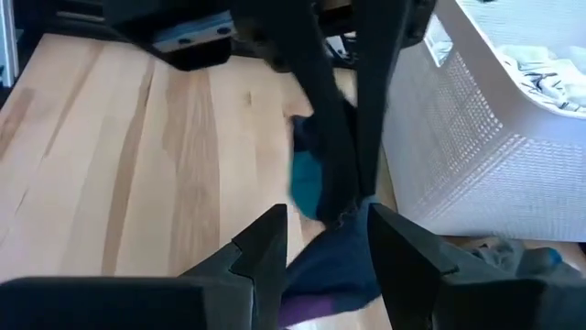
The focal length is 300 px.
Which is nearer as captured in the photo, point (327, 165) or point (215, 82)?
point (327, 165)

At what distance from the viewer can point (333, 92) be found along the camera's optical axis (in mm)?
107

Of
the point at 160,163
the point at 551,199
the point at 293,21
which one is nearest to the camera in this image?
the point at 293,21

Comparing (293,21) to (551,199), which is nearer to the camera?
(293,21)

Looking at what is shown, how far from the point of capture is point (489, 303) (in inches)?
1.81

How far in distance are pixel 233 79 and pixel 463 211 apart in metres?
0.343

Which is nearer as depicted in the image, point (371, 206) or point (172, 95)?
point (371, 206)

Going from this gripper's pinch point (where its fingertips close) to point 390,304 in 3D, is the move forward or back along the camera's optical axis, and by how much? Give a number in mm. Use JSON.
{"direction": "back", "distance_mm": 25}

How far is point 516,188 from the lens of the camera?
0.250m

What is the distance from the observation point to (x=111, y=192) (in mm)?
300

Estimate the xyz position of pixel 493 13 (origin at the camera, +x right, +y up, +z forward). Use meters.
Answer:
(0.265, 0.207, 0.397)

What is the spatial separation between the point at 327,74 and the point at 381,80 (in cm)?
1.9

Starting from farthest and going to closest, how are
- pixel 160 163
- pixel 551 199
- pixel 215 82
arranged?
pixel 215 82
pixel 160 163
pixel 551 199

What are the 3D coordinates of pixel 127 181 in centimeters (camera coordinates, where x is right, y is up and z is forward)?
(-17.7, -1.5, 31.1)

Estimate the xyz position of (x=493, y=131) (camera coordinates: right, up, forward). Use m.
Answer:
(0.139, 0.025, 0.207)

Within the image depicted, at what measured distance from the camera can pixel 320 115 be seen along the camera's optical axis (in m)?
0.110

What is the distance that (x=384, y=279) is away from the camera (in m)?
0.088

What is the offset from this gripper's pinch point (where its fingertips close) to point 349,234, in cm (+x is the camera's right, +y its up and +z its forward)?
(1.0, -0.8, 0.7)

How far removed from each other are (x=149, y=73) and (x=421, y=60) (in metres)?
0.344

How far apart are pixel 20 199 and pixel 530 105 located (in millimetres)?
417

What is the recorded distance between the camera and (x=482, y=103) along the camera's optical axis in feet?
0.705

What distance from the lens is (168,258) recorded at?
0.911ft

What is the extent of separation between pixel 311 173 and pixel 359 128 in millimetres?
38

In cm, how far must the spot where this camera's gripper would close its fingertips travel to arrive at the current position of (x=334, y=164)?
2.1

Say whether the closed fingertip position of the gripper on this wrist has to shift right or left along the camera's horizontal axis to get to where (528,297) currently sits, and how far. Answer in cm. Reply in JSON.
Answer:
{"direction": "right", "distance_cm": 2.0}

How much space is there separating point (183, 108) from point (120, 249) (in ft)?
0.622

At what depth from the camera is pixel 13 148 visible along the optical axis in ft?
0.988
